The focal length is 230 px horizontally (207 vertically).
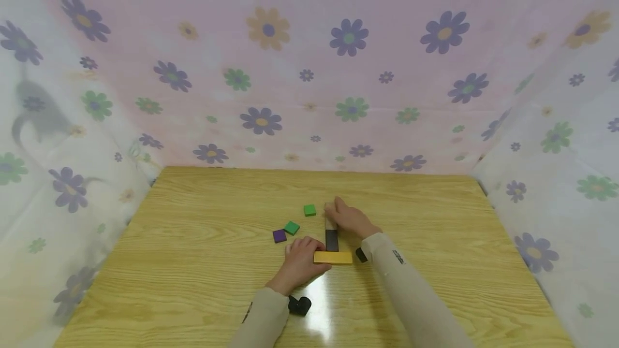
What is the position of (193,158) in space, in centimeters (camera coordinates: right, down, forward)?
(-33.8, -5.3, 69.1)

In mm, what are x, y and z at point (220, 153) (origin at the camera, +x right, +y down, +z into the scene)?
(-250, -68, 676)

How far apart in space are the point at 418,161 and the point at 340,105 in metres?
0.33

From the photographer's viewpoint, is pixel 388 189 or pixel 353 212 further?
pixel 388 189

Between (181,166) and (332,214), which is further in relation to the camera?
(181,166)

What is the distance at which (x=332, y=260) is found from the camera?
52.3cm

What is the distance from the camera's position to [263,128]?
56.6 centimetres

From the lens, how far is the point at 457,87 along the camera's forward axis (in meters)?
0.45

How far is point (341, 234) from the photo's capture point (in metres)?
0.58

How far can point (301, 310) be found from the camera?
44.9 cm

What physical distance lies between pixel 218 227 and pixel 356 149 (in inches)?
17.15

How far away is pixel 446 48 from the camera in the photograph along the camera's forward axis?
1.274 ft

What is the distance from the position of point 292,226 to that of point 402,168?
38.9 cm

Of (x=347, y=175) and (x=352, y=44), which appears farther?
(x=347, y=175)

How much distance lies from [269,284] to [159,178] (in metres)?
0.50

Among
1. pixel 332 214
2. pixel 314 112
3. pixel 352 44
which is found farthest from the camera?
pixel 332 214

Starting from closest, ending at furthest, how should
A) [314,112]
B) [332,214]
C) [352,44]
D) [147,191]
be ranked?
[352,44] → [314,112] → [332,214] → [147,191]

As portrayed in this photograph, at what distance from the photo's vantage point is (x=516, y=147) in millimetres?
595

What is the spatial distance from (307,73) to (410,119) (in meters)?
0.27

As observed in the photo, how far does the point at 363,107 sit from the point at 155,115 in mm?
485

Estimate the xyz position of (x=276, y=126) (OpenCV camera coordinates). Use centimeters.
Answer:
(-6.9, -13.1, 55.8)

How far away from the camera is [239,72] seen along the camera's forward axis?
1.434 feet

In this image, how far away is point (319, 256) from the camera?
535 millimetres
